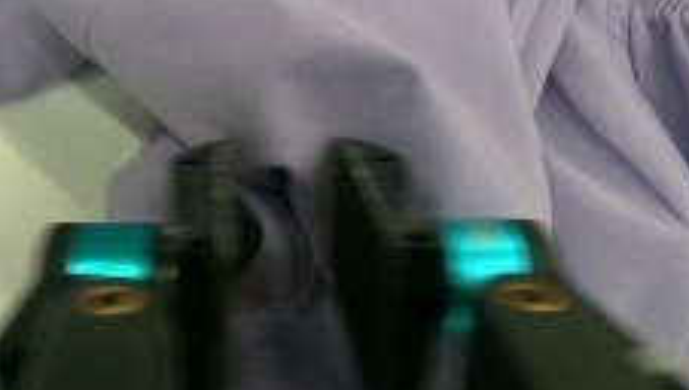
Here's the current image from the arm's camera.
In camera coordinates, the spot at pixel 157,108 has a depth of 13.0cm.
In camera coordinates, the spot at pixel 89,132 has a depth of 13.3cm.
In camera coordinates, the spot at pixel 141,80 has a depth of 13.0cm.
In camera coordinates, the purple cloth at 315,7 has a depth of 12.8cm.
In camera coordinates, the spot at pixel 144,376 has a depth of 6.0cm.
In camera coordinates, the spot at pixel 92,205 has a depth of 12.3cm.
